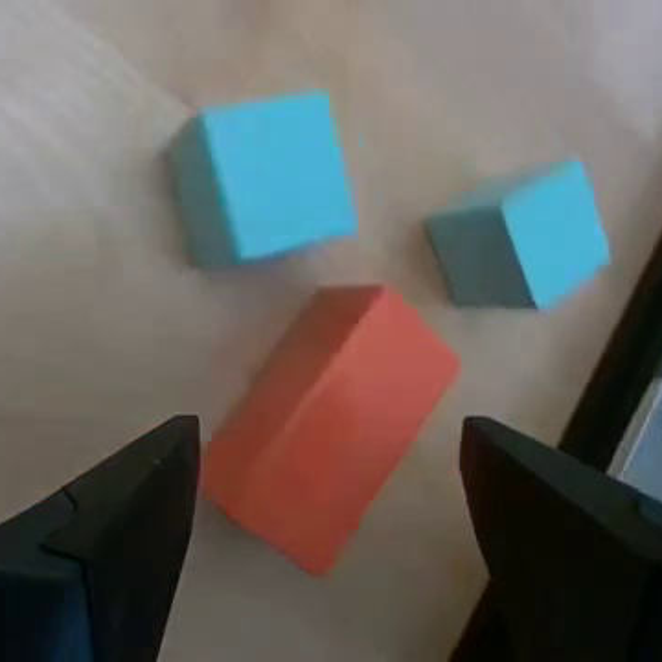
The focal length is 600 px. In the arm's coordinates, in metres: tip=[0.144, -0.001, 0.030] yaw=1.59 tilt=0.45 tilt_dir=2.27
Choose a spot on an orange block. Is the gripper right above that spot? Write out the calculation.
Orange block: at (309, 444)
Spot straight below the gripper: (297, 418)
Gap right in the image ≈ 0.003 m
Gap up in the image ≈ -0.005 m
Image right, in the arm's axes = (cos(yaw), sin(yaw)) = (cos(1.59), sin(1.59)) = (-0.019, 1.000)
Image up, in the arm's axes = (-sin(yaw), cos(yaw)) = (-1.000, -0.019)
Move = gap right * image right + gap up * image up = 0.003 * (-0.019, 1.000) + (-0.005) * (-1.000, -0.019) = (0.005, 0.003) m
New position = tip + move = (0.144, -0.001) + (0.005, 0.003) = (0.149, 0.002) m
Length of the move = sqrt(0.005^2 + 0.003^2) = 0.006 m
Lined up (within 0.02 m)? 0.006 < 0.02, so yes
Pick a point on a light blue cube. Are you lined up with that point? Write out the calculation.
Light blue cube: at (263, 190)
Spot straight below the gripper: (297, 418)
Gap right in the image ≈ -0.008 m
Gap up in the image ≈ 0.046 m
Image right, in the arm's axes = (cos(yaw), sin(yaw)) = (cos(1.59), sin(1.59)) = (-0.019, 1.000)
Image up, in the arm's axes = (-sin(yaw), cos(yaw)) = (-1.000, -0.019)
Move = gap right * image right + gap up * image up = -0.008 * (-0.019, 1.000) + 0.046 * (-1.000, -0.019) = (-0.046, -0.009) m
New position = tip + move = (0.144, -0.001) + (-0.046, -0.009) = (0.098, -0.010) m
Length of the move = sqrt((-0.046)^2 + (-0.009)^2) = 0.047 m
Lined up (within 0.02 m)? 0.047 >= 0.02, so no
